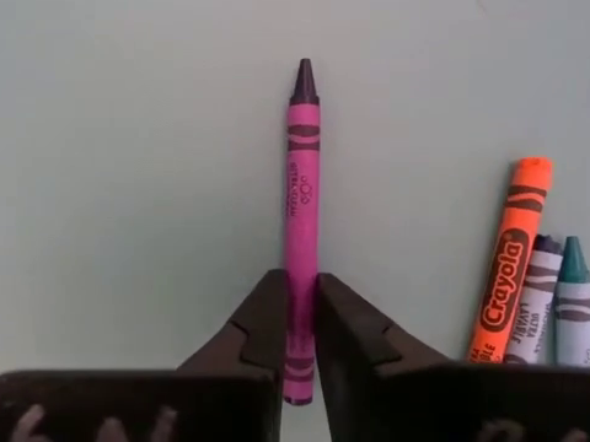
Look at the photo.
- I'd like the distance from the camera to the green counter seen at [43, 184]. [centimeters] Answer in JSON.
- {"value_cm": 11.0}
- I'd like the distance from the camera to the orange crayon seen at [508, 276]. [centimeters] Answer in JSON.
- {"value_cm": 11.3}
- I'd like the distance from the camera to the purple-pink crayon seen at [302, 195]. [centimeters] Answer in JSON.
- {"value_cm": 10.7}
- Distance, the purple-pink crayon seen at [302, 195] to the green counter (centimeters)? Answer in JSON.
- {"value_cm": 7.2}
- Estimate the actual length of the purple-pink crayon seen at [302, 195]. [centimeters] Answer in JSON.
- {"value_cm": 9.4}
